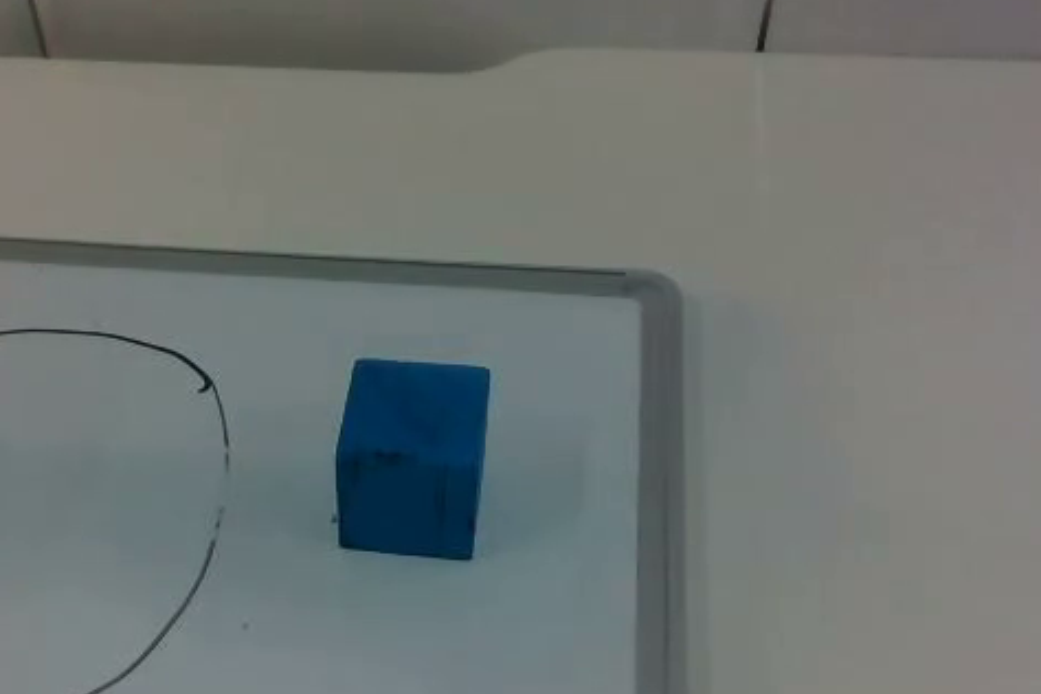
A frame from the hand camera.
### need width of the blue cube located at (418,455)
Looks like 4.9 centimetres.

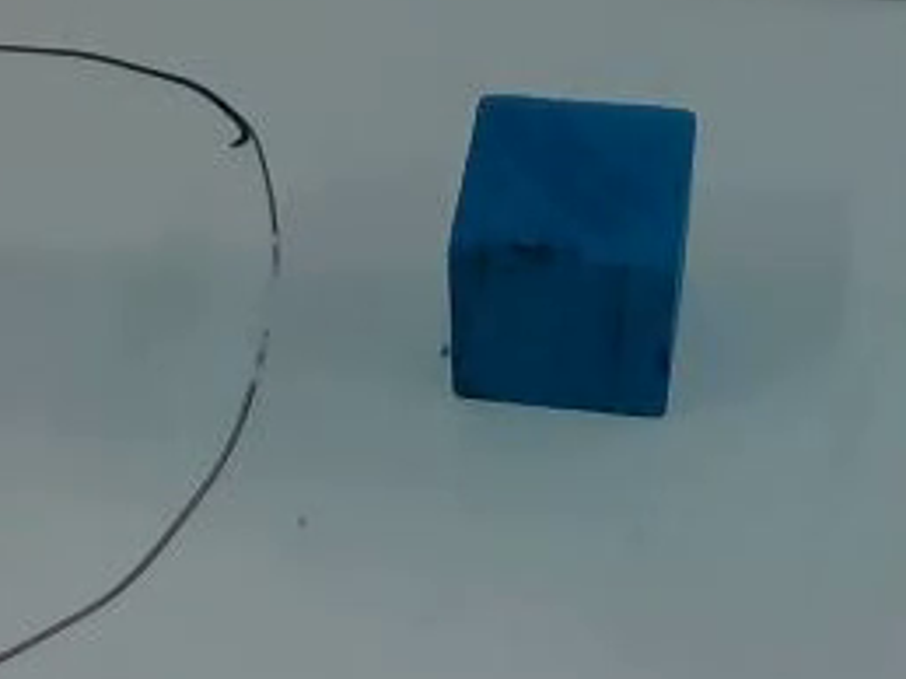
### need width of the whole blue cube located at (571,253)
Looks like 4.9 centimetres.

